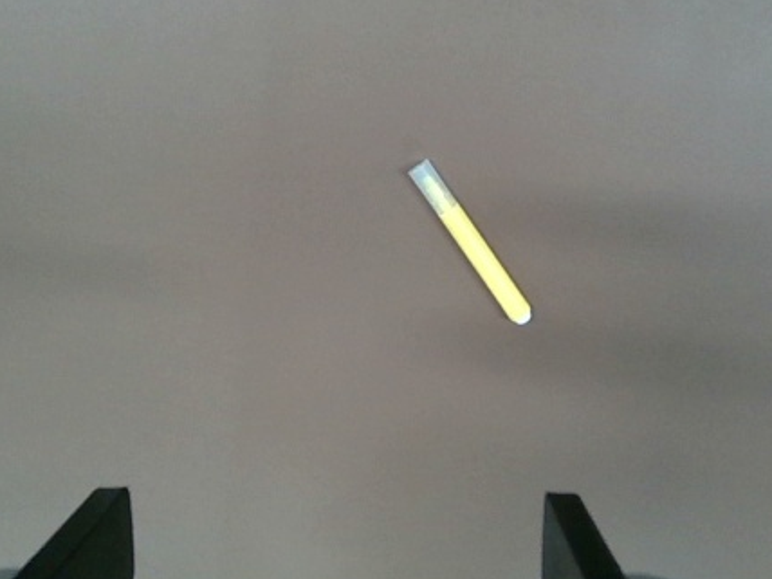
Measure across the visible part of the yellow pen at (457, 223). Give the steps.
True size ~ 13.6 cm
Edges: (417, 165), (526, 322)
Size in the image = sqrt((526 - 417)**2 + (322 - 165)**2) = 191 px
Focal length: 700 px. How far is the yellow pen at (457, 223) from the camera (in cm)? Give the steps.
Distance = focal length * true size / size in the image = 700 * 13.6 / 191 = 49.8 cm
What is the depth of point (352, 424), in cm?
52.1
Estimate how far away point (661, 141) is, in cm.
45.8
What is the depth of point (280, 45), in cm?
43.8
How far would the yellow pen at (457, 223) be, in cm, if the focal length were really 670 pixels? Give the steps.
Distance = focal length * true size / size in the image = 670 * 13.6 / 191 = 47.7 cm
